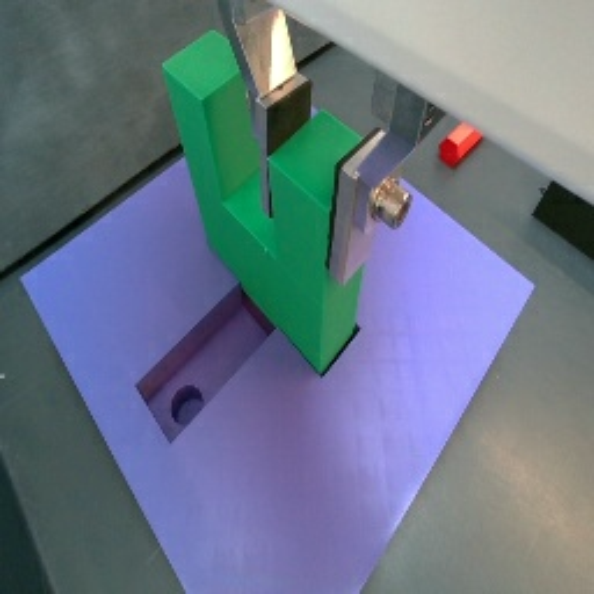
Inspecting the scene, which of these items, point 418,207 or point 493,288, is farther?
point 418,207

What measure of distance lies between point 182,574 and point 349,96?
377 millimetres

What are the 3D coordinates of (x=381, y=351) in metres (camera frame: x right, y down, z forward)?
(0.052, 0.022, 0.206)

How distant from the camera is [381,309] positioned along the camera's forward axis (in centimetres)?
21.8

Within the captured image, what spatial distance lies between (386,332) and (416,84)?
0.152 meters

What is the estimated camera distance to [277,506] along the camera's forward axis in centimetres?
16.9

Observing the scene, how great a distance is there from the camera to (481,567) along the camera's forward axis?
0.206m

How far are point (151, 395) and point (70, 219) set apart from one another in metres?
0.173

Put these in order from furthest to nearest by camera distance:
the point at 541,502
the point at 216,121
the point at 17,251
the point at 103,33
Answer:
the point at 103,33 → the point at 17,251 → the point at 541,502 → the point at 216,121

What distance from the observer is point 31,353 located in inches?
10.33

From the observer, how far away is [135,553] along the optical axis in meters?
0.208

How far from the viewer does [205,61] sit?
0.556 ft

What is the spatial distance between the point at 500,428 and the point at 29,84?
1.318 ft

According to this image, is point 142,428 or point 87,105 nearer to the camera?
point 142,428

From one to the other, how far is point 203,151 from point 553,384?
10.33 inches

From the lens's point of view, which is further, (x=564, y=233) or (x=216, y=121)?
(x=564, y=233)

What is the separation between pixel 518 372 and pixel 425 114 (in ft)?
0.731

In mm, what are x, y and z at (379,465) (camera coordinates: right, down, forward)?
(44, 61, 178)

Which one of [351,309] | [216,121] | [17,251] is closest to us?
[216,121]

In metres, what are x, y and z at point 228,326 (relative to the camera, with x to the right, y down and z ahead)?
(-0.040, 0.013, 0.236)

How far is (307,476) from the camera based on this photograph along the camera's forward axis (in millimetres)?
176

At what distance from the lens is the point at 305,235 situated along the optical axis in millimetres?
145

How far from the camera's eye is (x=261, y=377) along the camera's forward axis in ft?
0.650
